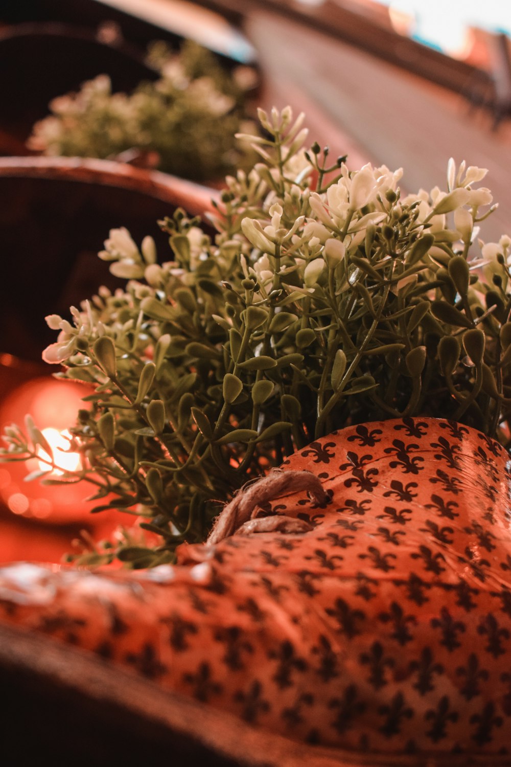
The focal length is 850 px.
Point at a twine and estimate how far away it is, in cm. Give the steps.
Pixel: (263, 496)
Opposite edges: (208, 538), (314, 475)
Span in the image = √((314 - 208)² + (538 - 475)²) = 123 px
Real span ≈ 4.5 cm
Depth = focal length × real span / span in the image = 850 × 4.5 / 123 = 31.1 cm
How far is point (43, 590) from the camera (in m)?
0.258
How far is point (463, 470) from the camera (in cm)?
32.2
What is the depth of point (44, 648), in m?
0.242
